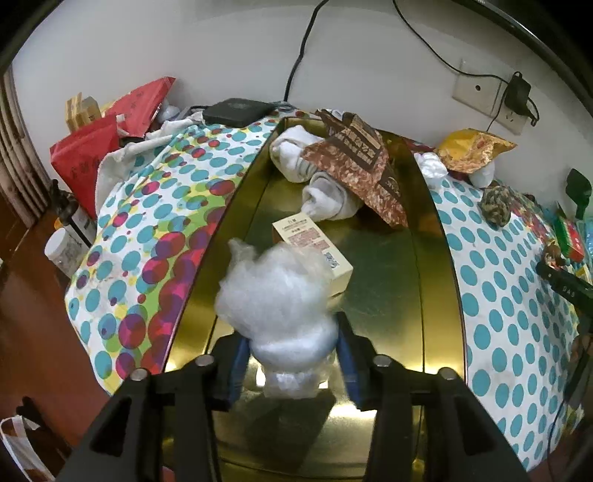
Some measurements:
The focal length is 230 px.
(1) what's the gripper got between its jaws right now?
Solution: a fluffy white clump, like cotton wool
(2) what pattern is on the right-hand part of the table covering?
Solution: It has blue polka dots on a white background.
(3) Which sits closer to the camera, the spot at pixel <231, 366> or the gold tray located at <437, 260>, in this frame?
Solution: spot at pixel <231, 366>
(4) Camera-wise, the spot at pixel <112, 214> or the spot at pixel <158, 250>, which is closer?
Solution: spot at pixel <158, 250>
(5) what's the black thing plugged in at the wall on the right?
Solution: a power adapter
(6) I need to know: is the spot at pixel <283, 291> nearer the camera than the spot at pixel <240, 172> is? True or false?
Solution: true
